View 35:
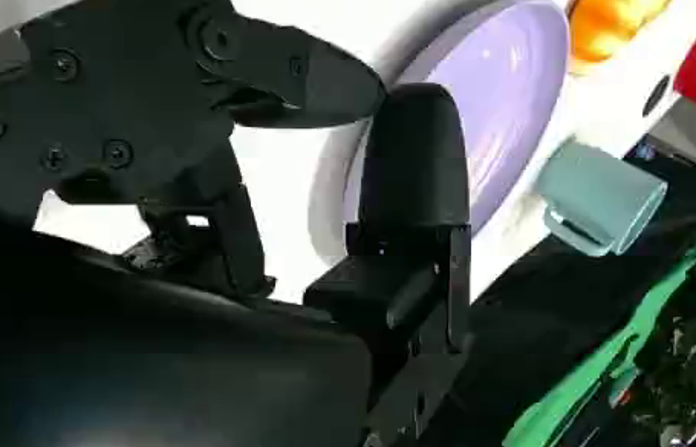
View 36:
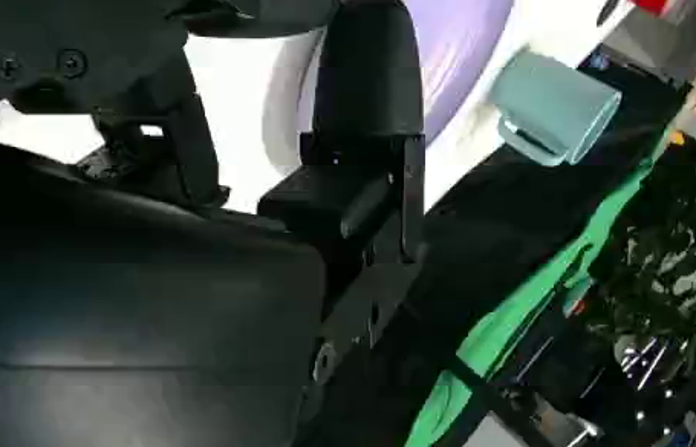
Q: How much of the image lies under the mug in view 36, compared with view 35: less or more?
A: more
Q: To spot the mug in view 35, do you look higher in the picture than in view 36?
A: no
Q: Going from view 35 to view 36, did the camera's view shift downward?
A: yes
